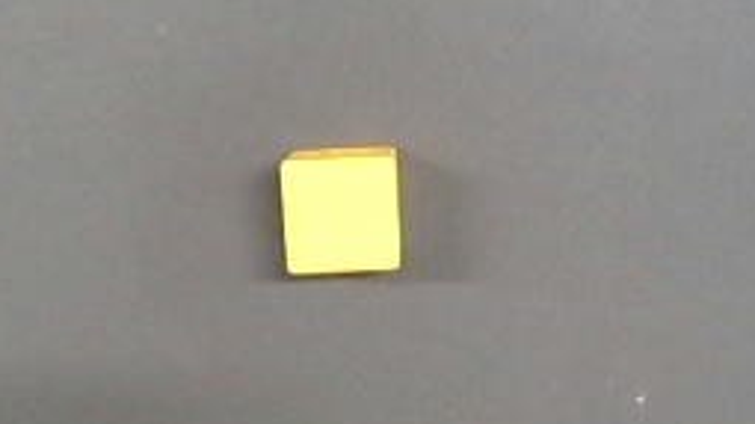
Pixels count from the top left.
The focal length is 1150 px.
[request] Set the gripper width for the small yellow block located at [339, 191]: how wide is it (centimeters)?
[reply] My estimate is 4.8 cm.
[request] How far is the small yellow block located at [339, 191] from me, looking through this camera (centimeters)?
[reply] Somewhere near 48.9 cm.
